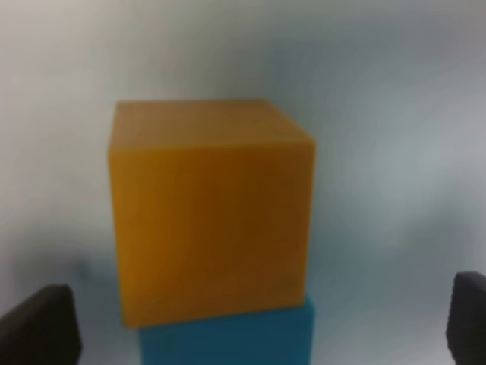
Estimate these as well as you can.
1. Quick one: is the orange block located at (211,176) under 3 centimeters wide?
nope
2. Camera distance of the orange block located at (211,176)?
9.4 centimeters
